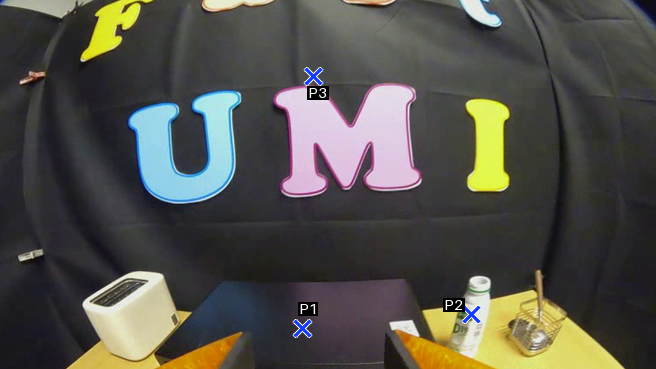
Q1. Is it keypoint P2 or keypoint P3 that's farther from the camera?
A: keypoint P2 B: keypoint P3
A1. B

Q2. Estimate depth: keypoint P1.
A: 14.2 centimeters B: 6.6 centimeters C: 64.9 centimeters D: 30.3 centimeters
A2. D

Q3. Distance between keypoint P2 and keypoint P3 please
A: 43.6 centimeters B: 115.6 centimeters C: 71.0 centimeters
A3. C

